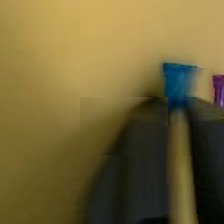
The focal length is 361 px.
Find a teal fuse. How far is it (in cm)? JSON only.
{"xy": [177, 83], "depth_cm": 9.6}
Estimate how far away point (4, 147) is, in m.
0.064
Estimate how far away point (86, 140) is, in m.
0.077
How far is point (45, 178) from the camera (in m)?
0.068
